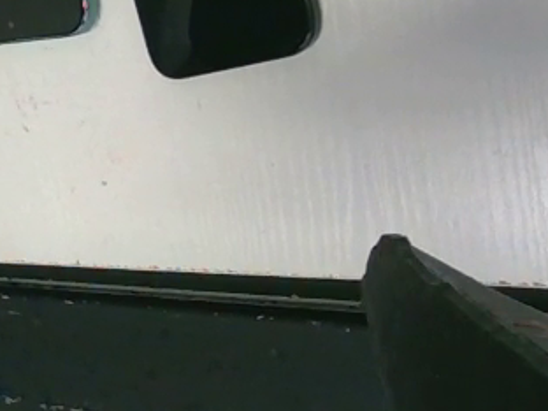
1. Give the depth of the black rail near (148, 380) relative to the camera.
A. 188.5 cm
B. 36.8 cm
C. 109.3 cm
D. 63.4 cm
B
2. From the camera's point of view, how much farther is the surface at (11, 181) than the surface at (297, 51)?
A. 8.9 cm
B. 20.1 cm
C. 13.4 cm
A
3. Work out whether the surface at (157, 194) or the surface at (401, 169) is the more distant one.
A. the surface at (157, 194)
B. the surface at (401, 169)
A
4. What is the depth value of the surface at (245, 353)?
A. 21.3 cm
B. 33.9 cm
B
